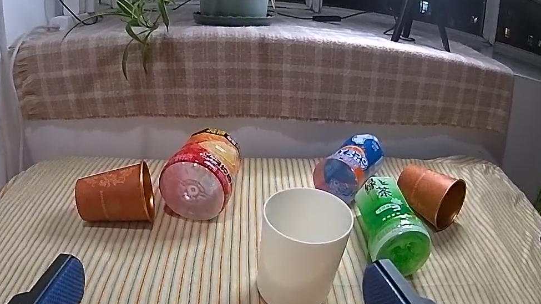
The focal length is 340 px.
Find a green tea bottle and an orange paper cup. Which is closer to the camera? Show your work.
Green tea bottle: at (398, 237), depth ≈ 29.1 cm
Orange paper cup: at (121, 194), depth ≈ 36.6 cm
Comparison: 29.1 < 36.6
Answer: green tea bottle
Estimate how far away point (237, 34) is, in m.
0.474
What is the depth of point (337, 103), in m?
0.516
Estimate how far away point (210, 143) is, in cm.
41.0
